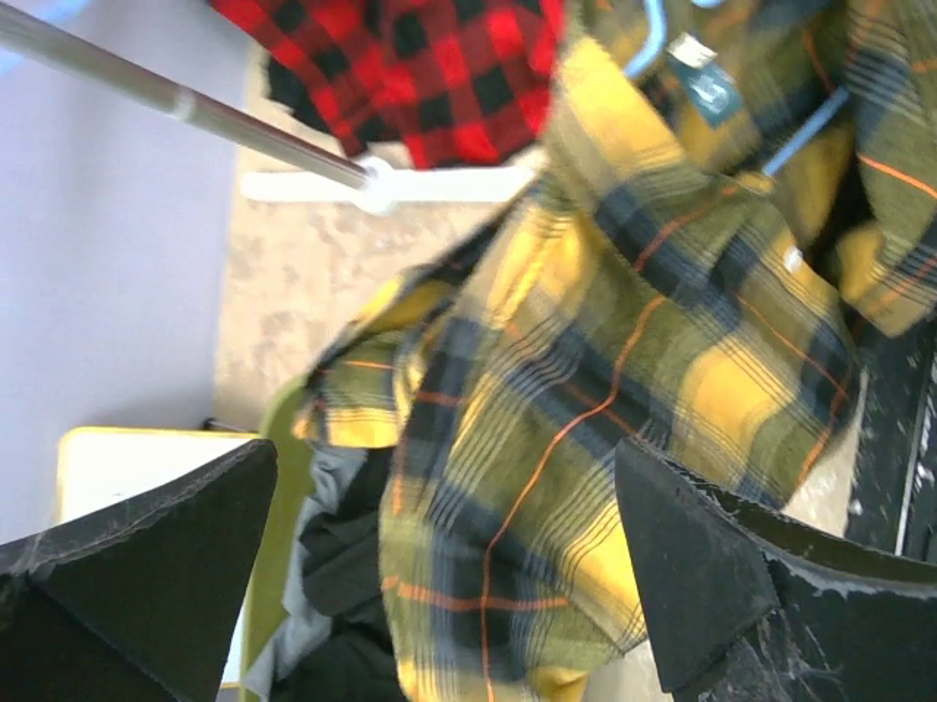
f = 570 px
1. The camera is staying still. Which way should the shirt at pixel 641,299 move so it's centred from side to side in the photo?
Left.
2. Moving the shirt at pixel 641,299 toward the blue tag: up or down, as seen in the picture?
Up.
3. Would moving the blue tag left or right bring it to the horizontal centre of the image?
Left.
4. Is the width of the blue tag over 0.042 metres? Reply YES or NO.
NO.
